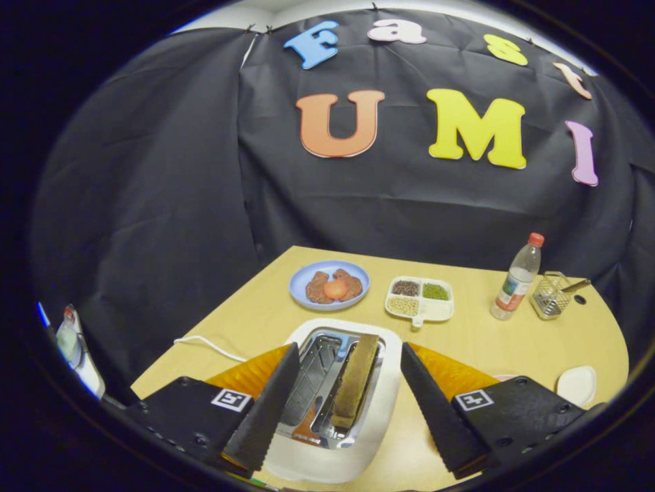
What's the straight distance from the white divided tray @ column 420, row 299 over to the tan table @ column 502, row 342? About 0.230 metres.
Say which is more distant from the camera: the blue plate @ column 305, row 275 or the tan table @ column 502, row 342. The blue plate.
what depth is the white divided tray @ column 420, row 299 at About 0.460 metres.
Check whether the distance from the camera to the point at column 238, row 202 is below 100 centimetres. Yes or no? Yes.
